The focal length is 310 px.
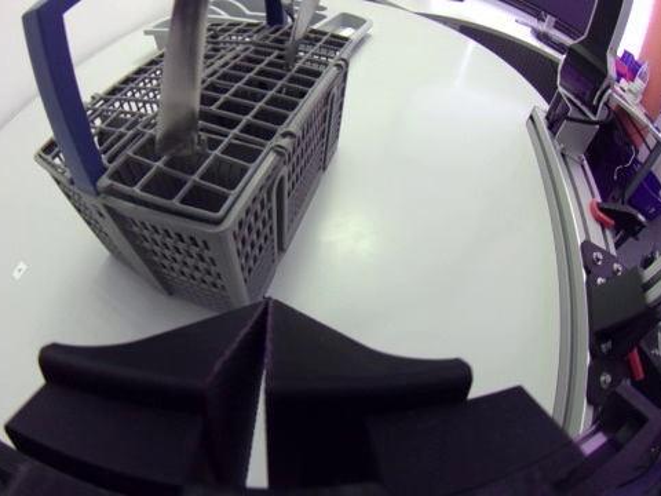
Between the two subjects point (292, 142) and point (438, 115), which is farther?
point (438, 115)

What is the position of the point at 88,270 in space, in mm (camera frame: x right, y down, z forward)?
(-204, 24, 208)

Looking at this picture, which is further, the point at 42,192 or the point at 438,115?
the point at 438,115

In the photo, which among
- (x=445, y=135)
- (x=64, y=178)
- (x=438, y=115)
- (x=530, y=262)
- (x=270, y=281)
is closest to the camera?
(x=64, y=178)

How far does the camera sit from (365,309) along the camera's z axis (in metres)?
0.228

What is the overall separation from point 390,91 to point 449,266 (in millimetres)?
276

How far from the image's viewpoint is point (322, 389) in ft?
0.127

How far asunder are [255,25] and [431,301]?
0.911 feet

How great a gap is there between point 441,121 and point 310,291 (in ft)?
0.965

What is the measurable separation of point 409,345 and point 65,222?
0.333 meters

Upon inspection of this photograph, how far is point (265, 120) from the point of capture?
0.502ft

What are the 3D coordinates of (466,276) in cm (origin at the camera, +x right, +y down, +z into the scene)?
(11.8, 2.6, 25.3)

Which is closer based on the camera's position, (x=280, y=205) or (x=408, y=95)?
(x=280, y=205)

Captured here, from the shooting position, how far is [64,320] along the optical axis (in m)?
0.180

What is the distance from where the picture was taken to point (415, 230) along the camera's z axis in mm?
272

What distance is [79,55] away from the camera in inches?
16.42

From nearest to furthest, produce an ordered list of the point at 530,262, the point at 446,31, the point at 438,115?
the point at 530,262 → the point at 438,115 → the point at 446,31

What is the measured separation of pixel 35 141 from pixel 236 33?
1.201 feet

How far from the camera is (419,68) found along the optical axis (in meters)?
0.463

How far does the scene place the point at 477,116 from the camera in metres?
0.400

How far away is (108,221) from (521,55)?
7.916 feet

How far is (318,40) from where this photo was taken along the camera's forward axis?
8.38 inches

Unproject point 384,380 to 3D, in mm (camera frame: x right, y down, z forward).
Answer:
(8, 18, 40)
